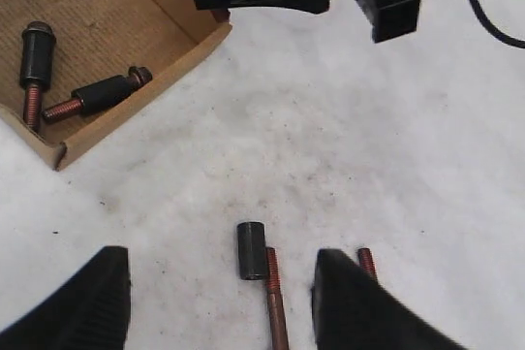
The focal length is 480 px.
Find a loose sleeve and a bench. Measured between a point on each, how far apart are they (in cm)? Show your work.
Loose sleeve: at (251, 250), depth ≈ 29.5 cm
Bench: at (409, 146), depth ≈ 40.3 cm
Difference in the image plane ≈ 15.4 cm
Depth difference = 40.3 - 29.5 = 10.8 cm
Total distance = √(difference in the image plane² + depth difference²) = √(15.4² + 10.8²) = 18.8 cm
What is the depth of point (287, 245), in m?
0.32
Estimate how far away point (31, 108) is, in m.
0.28
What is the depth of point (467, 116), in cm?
44.5
